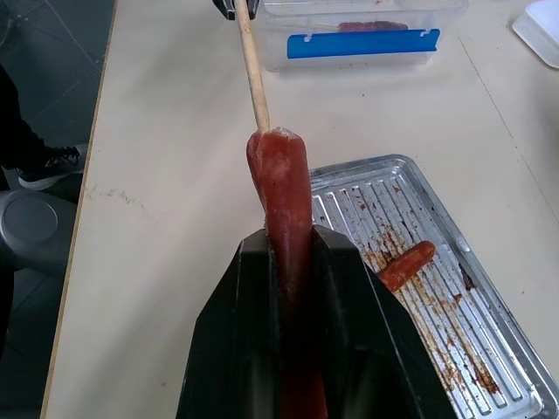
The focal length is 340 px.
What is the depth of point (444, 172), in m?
0.312
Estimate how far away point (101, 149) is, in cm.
29.7
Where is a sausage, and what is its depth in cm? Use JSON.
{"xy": [400, 270], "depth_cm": 24.8}
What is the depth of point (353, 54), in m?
0.335
